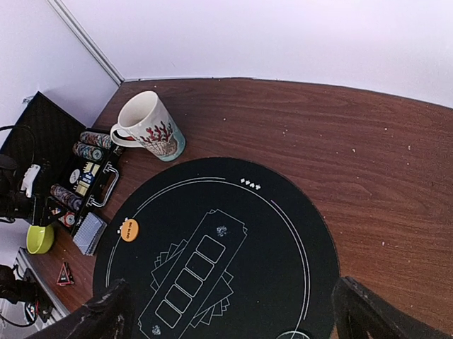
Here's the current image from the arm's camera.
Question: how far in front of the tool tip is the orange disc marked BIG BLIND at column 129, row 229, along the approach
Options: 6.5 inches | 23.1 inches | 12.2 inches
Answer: 12.2 inches

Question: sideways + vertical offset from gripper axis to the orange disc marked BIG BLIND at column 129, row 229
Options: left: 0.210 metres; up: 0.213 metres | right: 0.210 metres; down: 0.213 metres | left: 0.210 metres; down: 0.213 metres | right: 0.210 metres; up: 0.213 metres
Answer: left: 0.210 metres; down: 0.213 metres

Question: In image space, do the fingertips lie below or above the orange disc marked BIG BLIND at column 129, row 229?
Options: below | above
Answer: below

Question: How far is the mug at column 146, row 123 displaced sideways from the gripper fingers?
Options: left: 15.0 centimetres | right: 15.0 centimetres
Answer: left: 15.0 centimetres

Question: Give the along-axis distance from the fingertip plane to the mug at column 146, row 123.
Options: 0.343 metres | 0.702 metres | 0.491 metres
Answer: 0.343 metres

